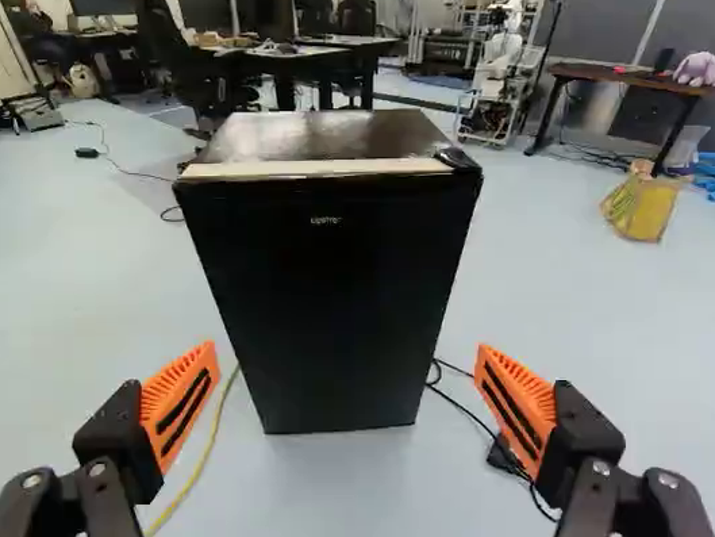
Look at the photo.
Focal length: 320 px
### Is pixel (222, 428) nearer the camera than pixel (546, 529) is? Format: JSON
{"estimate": false}

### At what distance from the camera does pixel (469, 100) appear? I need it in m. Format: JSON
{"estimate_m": 3.01}

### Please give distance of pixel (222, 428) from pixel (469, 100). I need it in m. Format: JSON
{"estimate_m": 3.21}

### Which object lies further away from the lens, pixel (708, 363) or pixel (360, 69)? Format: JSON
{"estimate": "pixel (360, 69)"}

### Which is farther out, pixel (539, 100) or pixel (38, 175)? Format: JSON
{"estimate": "pixel (539, 100)"}

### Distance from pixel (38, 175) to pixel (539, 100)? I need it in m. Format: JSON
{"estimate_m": 4.18}

